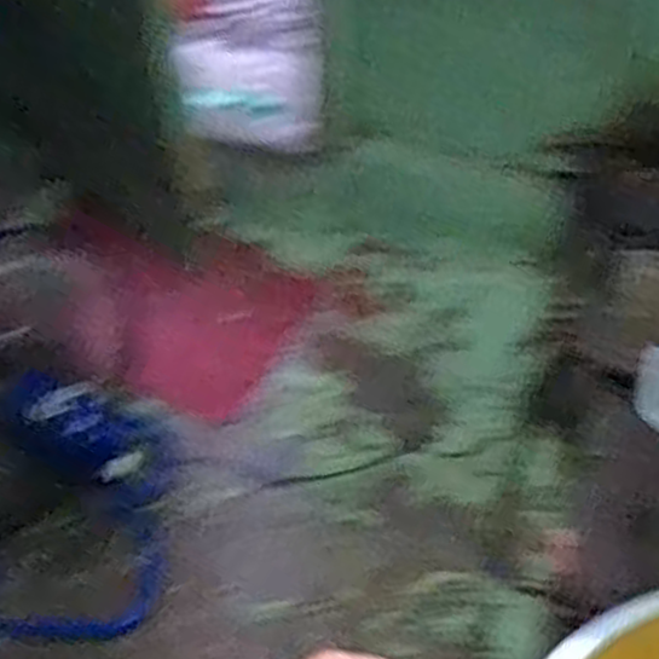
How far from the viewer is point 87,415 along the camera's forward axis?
1455 mm

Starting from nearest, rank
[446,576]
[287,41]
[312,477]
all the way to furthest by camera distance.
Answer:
[446,576], [312,477], [287,41]

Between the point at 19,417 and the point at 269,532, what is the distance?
464 mm

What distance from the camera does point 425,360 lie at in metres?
1.853

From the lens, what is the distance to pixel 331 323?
193.7 centimetres

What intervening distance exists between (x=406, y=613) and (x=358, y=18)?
104.9 centimetres

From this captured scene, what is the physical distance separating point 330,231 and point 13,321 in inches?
34.73

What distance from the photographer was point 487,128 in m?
1.864

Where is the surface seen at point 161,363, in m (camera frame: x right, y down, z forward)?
(-0.344, 0.074, 1.985)

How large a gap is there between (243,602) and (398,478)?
353 millimetres

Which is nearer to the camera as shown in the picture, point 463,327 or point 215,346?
point 463,327

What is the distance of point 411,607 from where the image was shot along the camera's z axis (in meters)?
1.519

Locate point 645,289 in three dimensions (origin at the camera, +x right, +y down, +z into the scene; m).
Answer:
(0.548, -0.067, 1.653)

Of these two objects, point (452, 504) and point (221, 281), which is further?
point (221, 281)

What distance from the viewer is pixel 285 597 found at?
1572 millimetres

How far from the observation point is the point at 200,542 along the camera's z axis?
1.602 meters

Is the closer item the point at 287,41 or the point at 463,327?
the point at 463,327

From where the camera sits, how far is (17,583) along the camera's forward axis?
1503 millimetres

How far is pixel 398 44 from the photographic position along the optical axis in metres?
1.821

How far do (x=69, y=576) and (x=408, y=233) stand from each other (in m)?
0.934

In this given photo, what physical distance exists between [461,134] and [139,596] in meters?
1.052

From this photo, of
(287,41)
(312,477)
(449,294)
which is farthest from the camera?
(287,41)

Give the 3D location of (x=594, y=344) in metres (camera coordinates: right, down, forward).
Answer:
(0.472, 0.027, 1.688)
